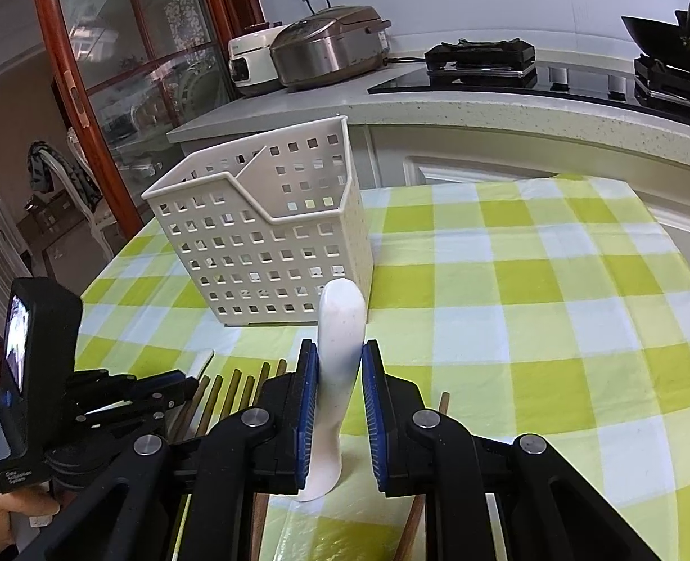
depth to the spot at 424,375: 232mm
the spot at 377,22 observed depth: 767mm
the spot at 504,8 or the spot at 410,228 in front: the spot at 410,228
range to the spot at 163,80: 1031mm
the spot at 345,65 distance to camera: 770mm
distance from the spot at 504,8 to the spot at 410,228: 838mm
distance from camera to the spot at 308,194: 292mm
